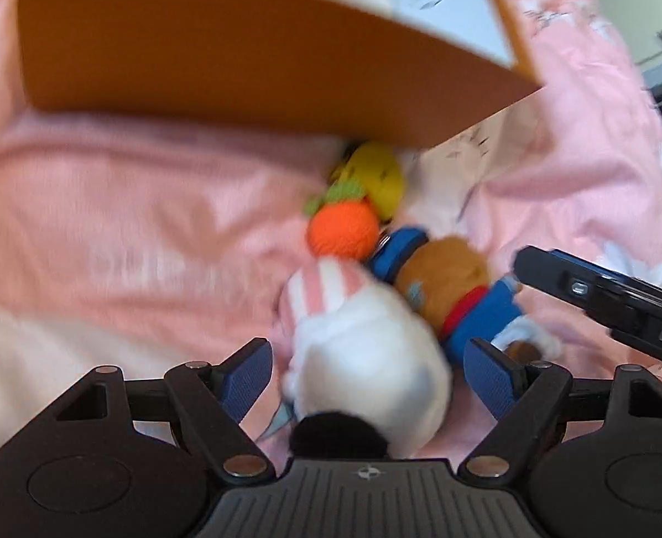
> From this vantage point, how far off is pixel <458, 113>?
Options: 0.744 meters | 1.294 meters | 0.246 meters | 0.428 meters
0.246 meters
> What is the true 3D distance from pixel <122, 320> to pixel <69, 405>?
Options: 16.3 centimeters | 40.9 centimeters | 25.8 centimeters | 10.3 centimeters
10.3 centimeters
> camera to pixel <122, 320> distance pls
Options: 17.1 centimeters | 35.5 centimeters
17.1 centimeters
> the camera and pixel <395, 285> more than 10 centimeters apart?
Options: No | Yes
Yes
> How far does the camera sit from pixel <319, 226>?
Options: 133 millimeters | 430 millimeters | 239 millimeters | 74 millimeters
239 millimeters
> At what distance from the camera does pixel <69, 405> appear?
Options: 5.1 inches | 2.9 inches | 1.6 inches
2.9 inches
